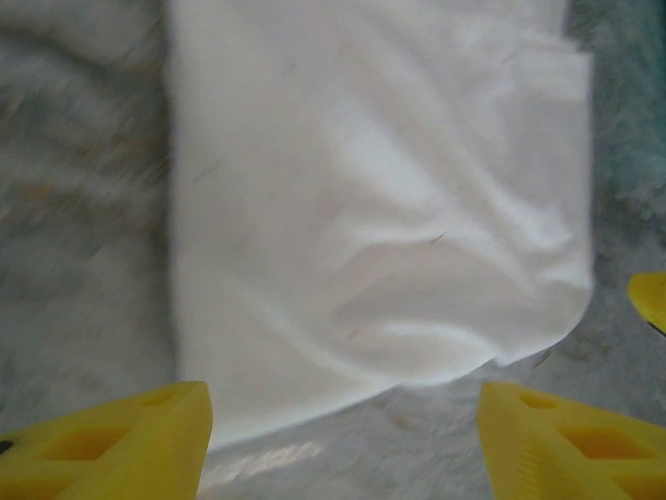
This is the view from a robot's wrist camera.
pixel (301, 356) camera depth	16.7 cm
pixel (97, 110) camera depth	13.0 cm
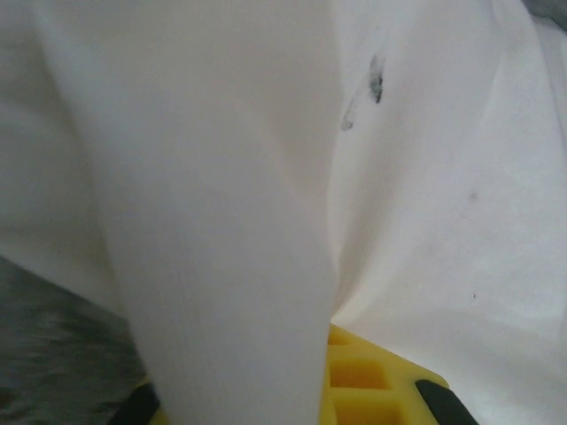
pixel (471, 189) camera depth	15.8 cm
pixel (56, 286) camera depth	8.6 cm
